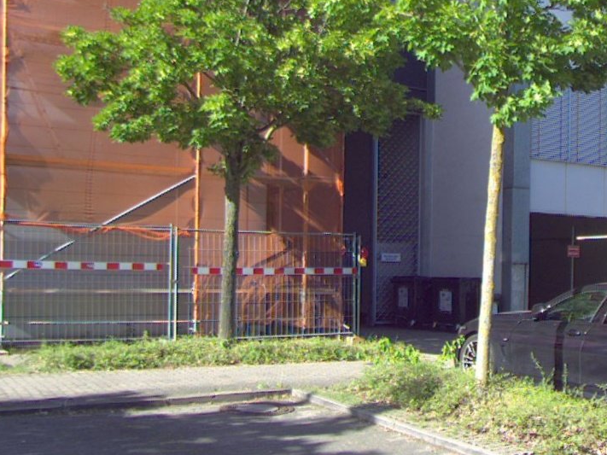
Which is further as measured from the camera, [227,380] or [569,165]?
[569,165]

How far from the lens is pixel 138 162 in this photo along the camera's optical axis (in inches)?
585

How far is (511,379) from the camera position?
8.06 m

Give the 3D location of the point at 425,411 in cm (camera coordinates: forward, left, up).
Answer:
(754, -112, -162)

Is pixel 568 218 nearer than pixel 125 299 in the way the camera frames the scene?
No

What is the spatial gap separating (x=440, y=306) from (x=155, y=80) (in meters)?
10.9

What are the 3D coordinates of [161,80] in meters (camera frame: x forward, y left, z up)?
(11.06, 1.77, 1.78)

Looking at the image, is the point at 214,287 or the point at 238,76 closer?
the point at 238,76

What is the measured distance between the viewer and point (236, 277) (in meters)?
15.2

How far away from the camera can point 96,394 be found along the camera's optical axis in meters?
8.65

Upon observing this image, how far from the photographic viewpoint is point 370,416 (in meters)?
7.82

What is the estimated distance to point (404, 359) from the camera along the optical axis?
9138 millimetres

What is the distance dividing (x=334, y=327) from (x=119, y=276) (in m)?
4.01

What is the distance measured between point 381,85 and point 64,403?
7.39 m

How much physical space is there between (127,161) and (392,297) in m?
8.77

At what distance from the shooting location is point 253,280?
1519 cm

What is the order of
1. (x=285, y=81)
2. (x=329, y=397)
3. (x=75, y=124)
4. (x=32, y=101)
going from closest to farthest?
(x=329, y=397) < (x=285, y=81) < (x=32, y=101) < (x=75, y=124)

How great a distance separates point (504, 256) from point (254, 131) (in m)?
8.24

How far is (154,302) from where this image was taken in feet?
51.6

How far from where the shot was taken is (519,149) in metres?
19.6

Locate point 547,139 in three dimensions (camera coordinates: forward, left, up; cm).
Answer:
(2018, -597, 206)

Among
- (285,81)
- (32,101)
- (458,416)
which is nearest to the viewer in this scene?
(458,416)

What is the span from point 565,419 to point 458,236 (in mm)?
14277
